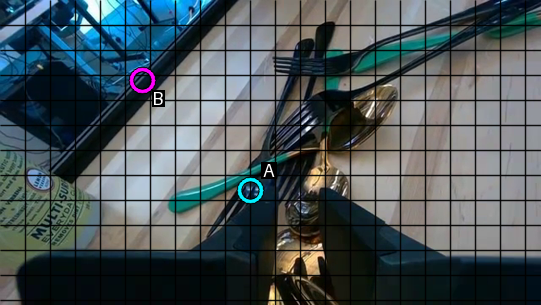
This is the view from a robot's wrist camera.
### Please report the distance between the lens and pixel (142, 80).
about 33.6cm

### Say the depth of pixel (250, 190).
about 17.9cm

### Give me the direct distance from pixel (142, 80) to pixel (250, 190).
about 24.4cm

